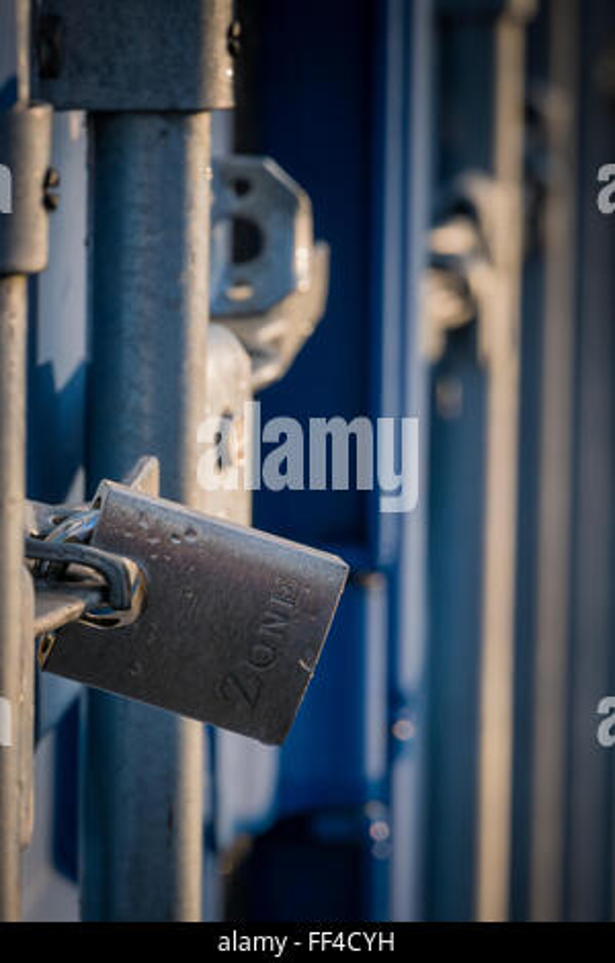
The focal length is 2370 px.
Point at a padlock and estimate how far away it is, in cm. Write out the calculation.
Position in the image: (203, 617)
Edges: (60, 630), (318, 646)
Size in pixels = √((318 − 60)² + (646 − 630)²) = 258 px
Physical size ≈ 6.6 cm
Distance from the camera = focal length × physical size ÷ size in pixels = 2370 × 6.6 ÷ 258 = 60.6 cm
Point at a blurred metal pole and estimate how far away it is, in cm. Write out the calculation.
Position in the image: (119, 433)
Edges: (138, 918), (150, 113)
Size in pixels = √((150 − 138)² + (918 − 113)²) = 805 px
Physical size ≈ 22.5 cm
Distance from the camera = focal length × physical size ÷ size in pixels = 2370 × 22.5 ÷ 805 = 66.2 cm
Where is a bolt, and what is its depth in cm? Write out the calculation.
Position in the image: (50, 46)
Edges: (50, 15), (50, 78)
Size in pixels = 78 − 15 = 63 px
Physical size ≈ 1.7 cm
Distance from the camera = focal length × physical size ÷ size in pixels = 2370 × 1.7 ÷ 63 = 64.0 cm
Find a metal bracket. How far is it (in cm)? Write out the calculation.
Position in the image: (265, 263)
Edges: (251, 158), (279, 378)
Size in pixels = √((279 − 251)² + (378 − 158)²) = 222 px
Physical size ≈ 7.7 cm
Distance from the camera = focal length × physical size ÷ size in pixels = 2370 × 7.7 ÷ 222 = 82.2 cm
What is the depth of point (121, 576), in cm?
58.2
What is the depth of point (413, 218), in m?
1.14
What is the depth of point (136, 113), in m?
0.65
